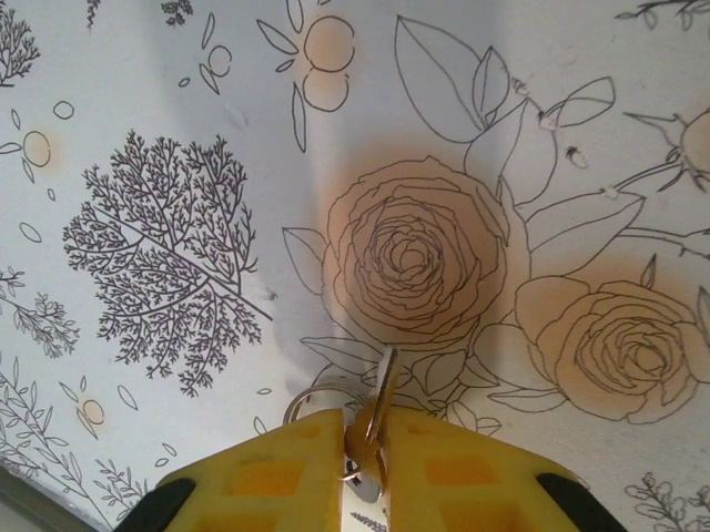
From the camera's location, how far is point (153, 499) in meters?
0.059

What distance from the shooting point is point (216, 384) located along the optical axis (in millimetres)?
105

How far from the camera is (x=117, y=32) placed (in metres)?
0.096

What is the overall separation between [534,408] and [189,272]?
8.1 centimetres

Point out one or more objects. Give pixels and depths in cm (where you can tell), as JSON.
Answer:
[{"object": "ring", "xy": [300, 399]}, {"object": "tablecloth", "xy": [168, 133], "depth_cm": 9.7}, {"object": "key", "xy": [383, 388], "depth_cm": 9.0}]

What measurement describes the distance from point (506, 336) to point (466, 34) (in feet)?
0.182

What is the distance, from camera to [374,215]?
8.6 centimetres

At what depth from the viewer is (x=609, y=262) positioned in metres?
0.075

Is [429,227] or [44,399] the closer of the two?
[429,227]

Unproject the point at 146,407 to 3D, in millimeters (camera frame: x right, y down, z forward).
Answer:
(-56, 38, 114)

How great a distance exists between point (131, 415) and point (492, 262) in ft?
0.334

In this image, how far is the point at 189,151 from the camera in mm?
96

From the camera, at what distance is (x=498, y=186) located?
7.8 centimetres

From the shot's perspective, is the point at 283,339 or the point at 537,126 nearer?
the point at 537,126

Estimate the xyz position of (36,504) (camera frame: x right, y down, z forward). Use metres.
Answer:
(-0.102, 0.076, 0.136)

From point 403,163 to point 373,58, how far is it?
20mm

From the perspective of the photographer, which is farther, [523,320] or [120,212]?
[120,212]

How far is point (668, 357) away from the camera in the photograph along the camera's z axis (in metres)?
0.075
